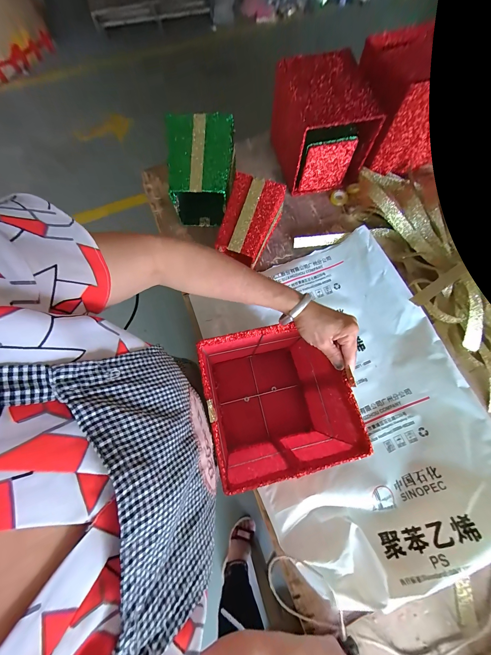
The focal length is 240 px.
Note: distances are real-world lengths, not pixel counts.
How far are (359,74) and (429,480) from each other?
3.129 ft

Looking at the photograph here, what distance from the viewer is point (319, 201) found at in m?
0.744

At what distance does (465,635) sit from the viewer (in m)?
0.459

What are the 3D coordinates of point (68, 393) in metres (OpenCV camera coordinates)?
(-0.118, 0.044, 0.161)

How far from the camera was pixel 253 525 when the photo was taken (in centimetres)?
109.0

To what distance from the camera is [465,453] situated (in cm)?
49.6

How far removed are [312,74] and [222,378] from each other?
77.5cm

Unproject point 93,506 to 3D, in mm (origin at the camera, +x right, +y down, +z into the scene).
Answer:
(-96, 112, 152)

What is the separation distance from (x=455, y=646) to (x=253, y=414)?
55.5cm

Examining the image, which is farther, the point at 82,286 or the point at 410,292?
the point at 410,292

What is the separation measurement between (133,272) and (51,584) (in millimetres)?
253

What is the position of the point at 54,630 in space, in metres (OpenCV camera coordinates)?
(-0.098, 0.155, 0.124)

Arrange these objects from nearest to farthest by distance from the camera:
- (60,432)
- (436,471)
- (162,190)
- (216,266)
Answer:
(60,432)
(216,266)
(436,471)
(162,190)

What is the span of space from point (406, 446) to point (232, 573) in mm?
952

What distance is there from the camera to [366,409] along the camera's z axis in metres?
0.574

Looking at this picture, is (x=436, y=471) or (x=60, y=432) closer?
(x=60, y=432)

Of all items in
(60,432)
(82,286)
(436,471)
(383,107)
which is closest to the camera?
(60,432)

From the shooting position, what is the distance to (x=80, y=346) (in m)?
0.180

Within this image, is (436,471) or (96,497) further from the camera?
(436,471)

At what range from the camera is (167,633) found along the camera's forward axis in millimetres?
160

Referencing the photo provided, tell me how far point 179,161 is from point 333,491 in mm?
837

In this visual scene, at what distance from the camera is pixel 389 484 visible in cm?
51.2

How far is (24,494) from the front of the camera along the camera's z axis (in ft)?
0.427
